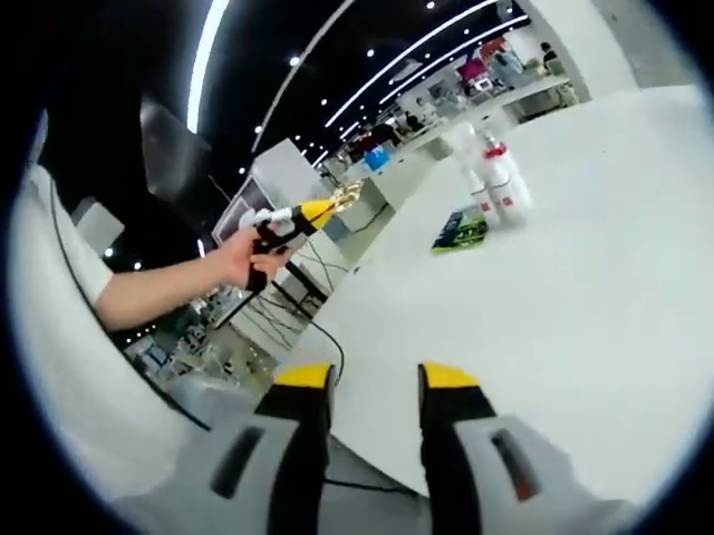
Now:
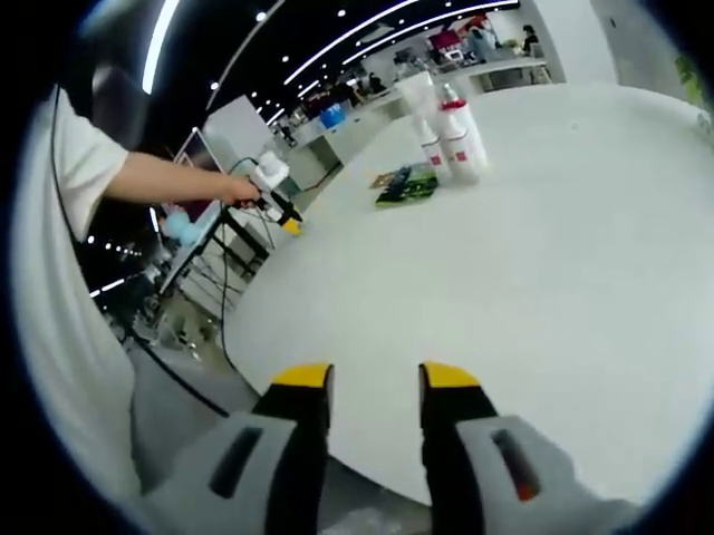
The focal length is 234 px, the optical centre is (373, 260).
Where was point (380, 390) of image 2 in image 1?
hidden
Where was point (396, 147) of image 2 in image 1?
[444, 191]
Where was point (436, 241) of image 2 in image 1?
[490, 283]
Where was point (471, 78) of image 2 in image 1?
[503, 107]
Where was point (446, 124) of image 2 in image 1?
[491, 171]
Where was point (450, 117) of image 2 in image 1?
[494, 165]
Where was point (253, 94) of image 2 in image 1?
[297, 137]
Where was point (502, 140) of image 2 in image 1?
[541, 178]
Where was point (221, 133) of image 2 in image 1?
[269, 176]
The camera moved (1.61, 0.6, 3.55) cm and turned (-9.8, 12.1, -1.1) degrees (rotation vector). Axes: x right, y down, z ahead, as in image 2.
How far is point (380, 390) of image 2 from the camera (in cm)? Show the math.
In image 1: hidden, so can't triangulate
Depth by eye ≈ 18.9 cm
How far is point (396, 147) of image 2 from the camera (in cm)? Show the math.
In image 1: (444, 191)
Lens distortion: too large to triangulate
Depth by eye ≈ 63.9 cm
